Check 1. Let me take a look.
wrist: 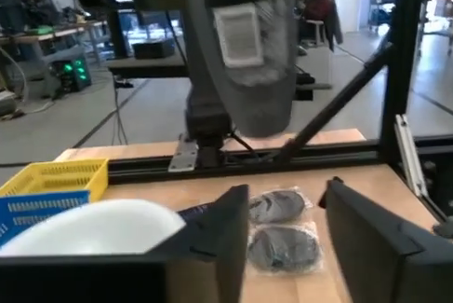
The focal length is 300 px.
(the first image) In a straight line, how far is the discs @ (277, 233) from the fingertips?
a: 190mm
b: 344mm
b
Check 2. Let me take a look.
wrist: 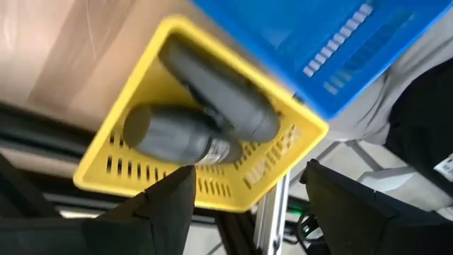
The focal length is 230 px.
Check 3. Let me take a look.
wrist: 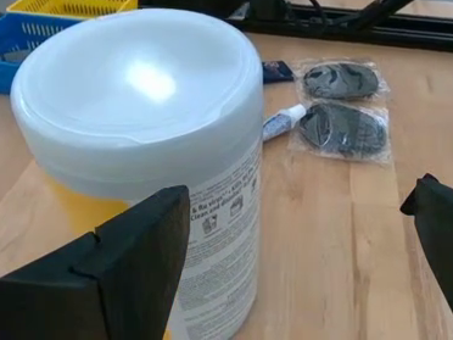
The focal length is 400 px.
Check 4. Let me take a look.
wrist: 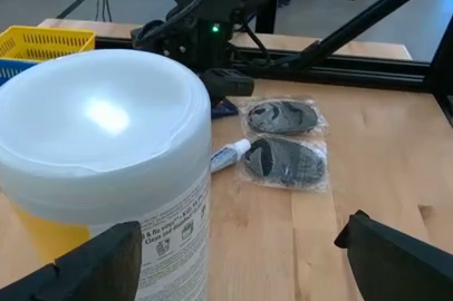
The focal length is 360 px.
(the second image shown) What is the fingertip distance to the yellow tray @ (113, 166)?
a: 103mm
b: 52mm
a
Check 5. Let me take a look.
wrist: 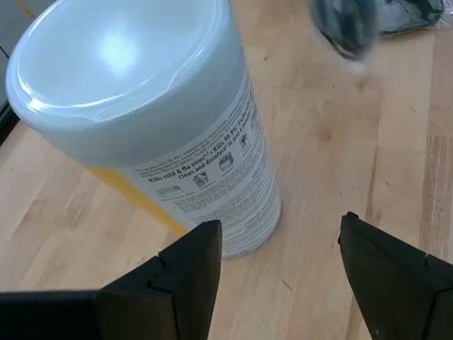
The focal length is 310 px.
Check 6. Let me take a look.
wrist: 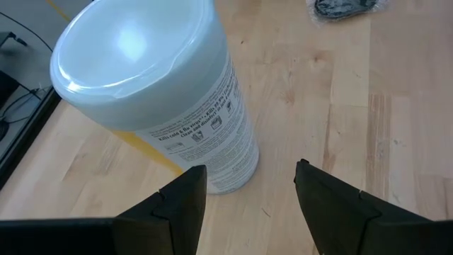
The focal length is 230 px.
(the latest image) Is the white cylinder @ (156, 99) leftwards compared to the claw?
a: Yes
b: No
a
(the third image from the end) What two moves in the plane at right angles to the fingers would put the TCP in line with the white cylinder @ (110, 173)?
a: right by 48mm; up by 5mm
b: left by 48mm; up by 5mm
b
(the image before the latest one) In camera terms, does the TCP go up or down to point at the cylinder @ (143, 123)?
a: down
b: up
b
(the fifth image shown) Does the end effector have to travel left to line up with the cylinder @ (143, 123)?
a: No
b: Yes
b
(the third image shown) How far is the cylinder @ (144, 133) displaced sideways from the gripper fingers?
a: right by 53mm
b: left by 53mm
b
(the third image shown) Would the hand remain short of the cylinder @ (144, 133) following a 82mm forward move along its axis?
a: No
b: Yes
a
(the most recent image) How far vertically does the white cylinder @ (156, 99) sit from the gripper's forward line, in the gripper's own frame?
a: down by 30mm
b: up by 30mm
b
